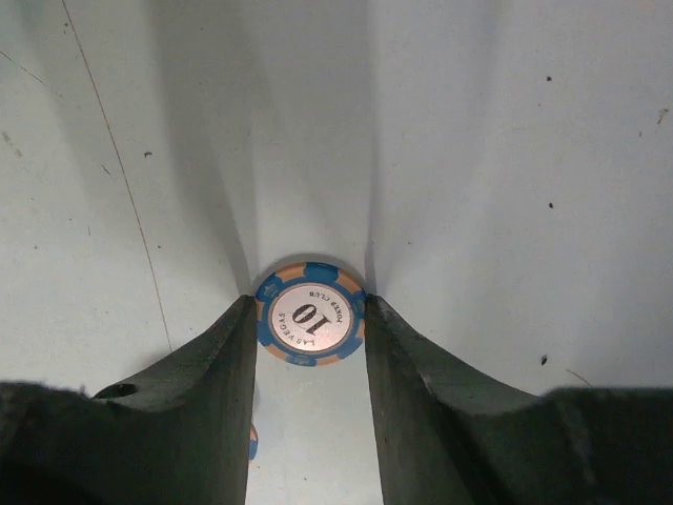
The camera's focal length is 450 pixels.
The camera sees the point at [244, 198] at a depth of 0.13 m.
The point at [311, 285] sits 0.15 m from the camera.
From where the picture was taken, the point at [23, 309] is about 0.15 m away.
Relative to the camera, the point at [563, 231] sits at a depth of 0.14 m.
